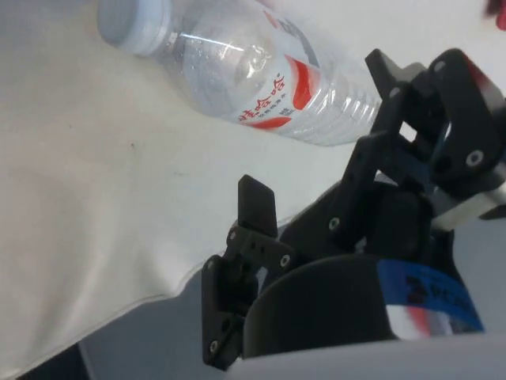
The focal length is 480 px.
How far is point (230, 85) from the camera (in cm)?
24.6
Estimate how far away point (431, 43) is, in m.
0.43
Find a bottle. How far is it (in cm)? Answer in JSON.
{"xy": [239, 61], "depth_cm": 23.8}
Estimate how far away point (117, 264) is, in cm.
50.5
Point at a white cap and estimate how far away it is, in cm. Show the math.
Position in the image: (132, 25)
Edge pixels: (98, 28), (168, 28)
Size in the image = 168 - 98 = 70 px
Actual size ~ 3.1 cm
Distance = focal length * actual size / size in the image = 480 * 3.1 / 70 = 21.3 cm
